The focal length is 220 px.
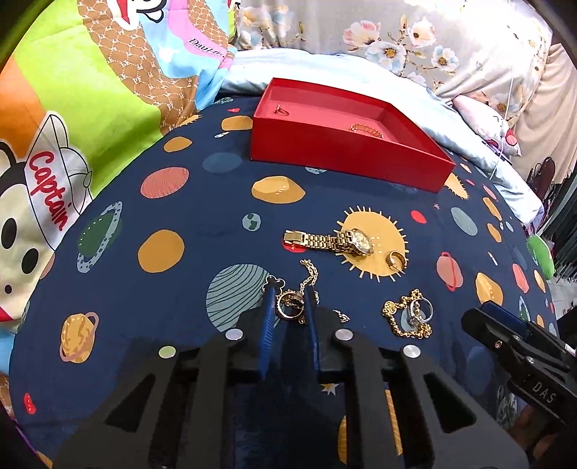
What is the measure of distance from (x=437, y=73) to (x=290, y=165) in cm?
126.3

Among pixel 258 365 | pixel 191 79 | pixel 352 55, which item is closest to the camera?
pixel 258 365

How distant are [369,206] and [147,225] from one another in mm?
193

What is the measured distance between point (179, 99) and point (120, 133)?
0.468ft

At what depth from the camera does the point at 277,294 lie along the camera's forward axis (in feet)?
0.426

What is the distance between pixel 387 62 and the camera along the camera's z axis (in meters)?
0.824

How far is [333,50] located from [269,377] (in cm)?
129.2

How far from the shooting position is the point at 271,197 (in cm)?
18.5

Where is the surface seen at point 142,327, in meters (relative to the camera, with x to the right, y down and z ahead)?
(-0.085, 0.053, 0.100)

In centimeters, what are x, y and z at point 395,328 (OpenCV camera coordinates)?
(6.9, 6.0, 12.3)

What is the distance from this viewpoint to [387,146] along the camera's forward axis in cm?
19.6

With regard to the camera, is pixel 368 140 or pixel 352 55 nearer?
pixel 368 140

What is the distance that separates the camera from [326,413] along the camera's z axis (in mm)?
87

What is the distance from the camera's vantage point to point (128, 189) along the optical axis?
0.168 m

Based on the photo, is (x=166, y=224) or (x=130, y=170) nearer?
(x=166, y=224)

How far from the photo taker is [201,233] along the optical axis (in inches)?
5.87

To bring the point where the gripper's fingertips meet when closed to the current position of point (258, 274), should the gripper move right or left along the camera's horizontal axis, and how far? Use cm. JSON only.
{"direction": "left", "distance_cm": 1.9}

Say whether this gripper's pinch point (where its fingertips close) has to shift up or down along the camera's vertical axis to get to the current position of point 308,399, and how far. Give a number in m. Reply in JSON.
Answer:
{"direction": "down", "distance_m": 0.050}

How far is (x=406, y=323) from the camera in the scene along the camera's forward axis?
0.418 feet

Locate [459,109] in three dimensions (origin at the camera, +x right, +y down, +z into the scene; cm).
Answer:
(93.3, -68.1, 79.2)

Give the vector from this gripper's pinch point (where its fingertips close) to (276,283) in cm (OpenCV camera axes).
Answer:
(-0.8, -0.5, 0.4)

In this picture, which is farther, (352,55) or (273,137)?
(352,55)

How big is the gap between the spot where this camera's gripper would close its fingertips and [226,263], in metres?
0.044

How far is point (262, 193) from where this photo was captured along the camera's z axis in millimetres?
186

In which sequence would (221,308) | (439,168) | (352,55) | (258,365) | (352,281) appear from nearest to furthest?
(258,365) < (221,308) < (352,281) < (439,168) < (352,55)

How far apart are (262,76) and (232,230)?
395 mm
